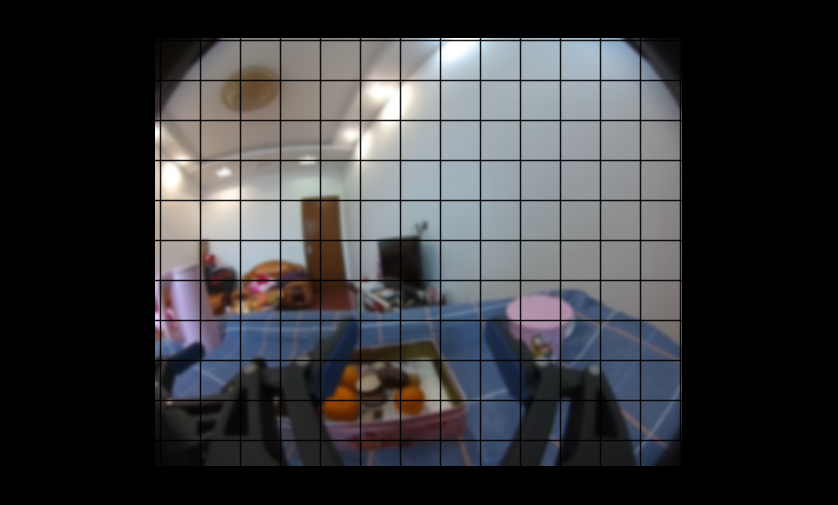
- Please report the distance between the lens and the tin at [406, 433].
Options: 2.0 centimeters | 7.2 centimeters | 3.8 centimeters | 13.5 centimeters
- 13.5 centimeters
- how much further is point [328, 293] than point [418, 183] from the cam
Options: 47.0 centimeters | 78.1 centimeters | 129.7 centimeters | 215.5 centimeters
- 215.5 centimeters
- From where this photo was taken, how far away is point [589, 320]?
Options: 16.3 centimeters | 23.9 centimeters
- 23.9 centimeters
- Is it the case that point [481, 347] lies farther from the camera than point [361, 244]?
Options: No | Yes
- No
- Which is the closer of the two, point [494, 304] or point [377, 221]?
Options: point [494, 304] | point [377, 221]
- point [494, 304]
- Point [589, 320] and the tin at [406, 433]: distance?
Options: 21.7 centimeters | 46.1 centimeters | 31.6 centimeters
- 31.6 centimeters
